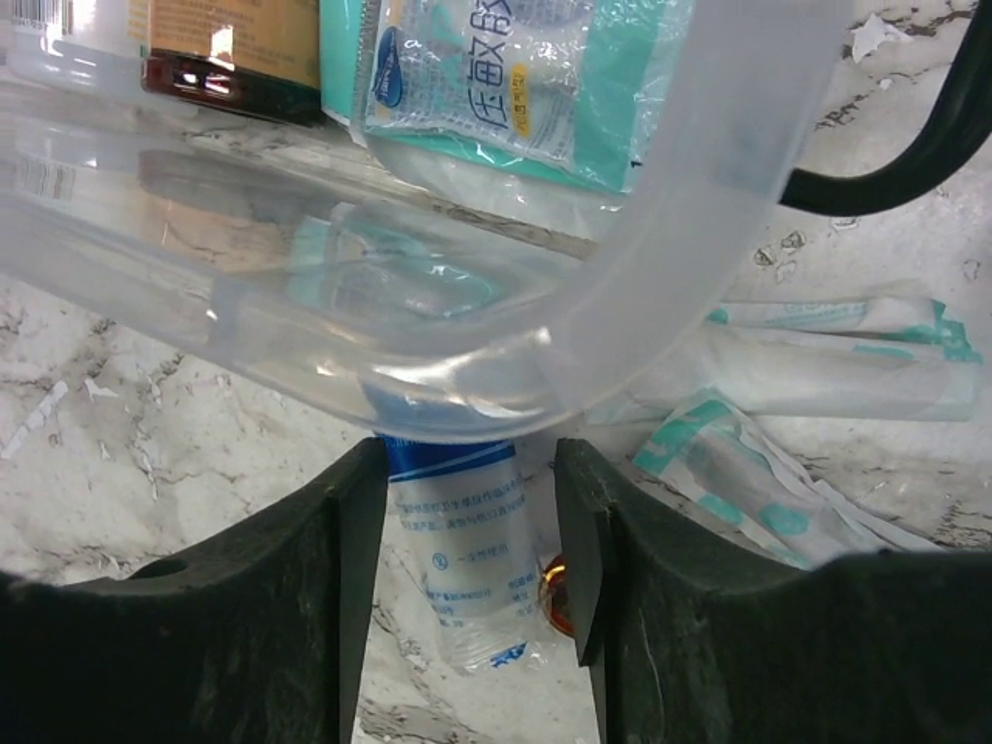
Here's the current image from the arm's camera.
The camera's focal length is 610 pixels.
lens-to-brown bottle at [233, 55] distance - 14 cm
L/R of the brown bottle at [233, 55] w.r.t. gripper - Left
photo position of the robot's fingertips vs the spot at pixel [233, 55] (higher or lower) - Lower
